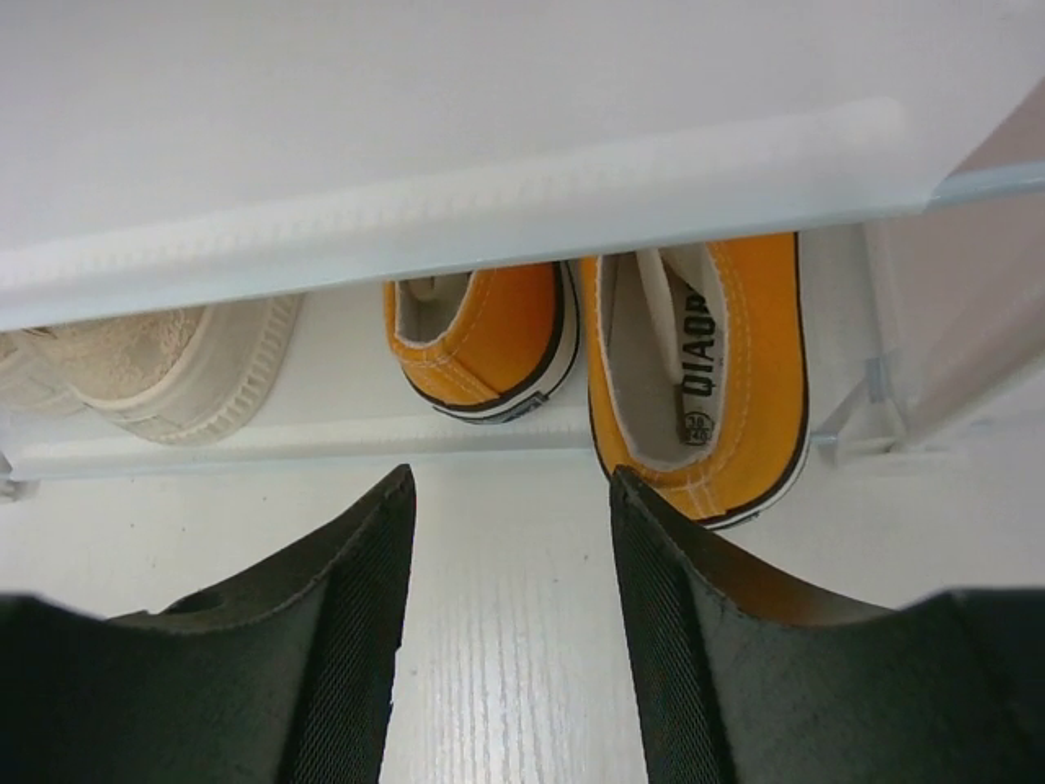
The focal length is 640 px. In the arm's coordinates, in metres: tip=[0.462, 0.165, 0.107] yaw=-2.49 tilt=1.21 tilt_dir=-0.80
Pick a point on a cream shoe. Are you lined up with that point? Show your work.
Cream shoe: pixel (165, 368)
Where the gripper would land if lowered straight down: (587, 528)
Error right in the image ~ -0.143 m
Error up in the image ~ 0.056 m
Image right, in the arm's axes = (cos(yaw), sin(yaw)) = (cos(-2.49), sin(-2.49)) = (-0.795, -0.606)
Image up, in the arm's axes = (-sin(yaw), cos(yaw)) = (0.606, -0.795)
Move = error right * image right + error up * image up = -0.143 * (-0.795, -0.606) + 0.056 * (0.606, -0.795) = (0.148, 0.042) m
New position = tip + move = (0.462, 0.165) + (0.148, 0.042) = (0.610, 0.207) m
Distance to move = sqrt(0.148**2 + 0.042**2) = 0.154 m
Lined up (within 0.02 m)? 0.154 >= 0.02, so no
